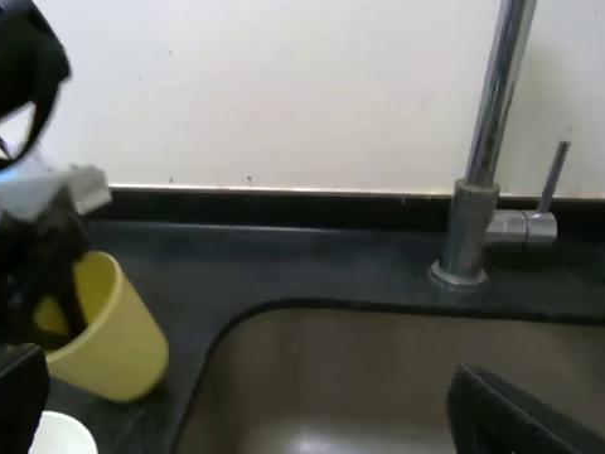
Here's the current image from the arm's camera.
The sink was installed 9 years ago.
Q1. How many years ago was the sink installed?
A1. 9 years ago

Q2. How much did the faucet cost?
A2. The photo can't show what the faucet cost, so I can't tell.

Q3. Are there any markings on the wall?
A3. Yes, the wall is mostly plain but has a few small dark specks.

Q4. Estimate how much forward motion is left before the fingertips come level with the tilted yellow cup located at (109,331). Use a full sentence.
A4. Along the tool axis, the tilted yellow cup located at (109,331) sits beyond the tool tip by 0.114 meters.

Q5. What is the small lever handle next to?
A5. The lever handle is next to the base of the metal faucet.

Q6. Please say if the tilted yellow cup located at (109,331) is on the left or right of the tool. Use a full sentence.
A6. Horizontally, the tilted yellow cup located at (109,331) is offset from the gripper to the left.

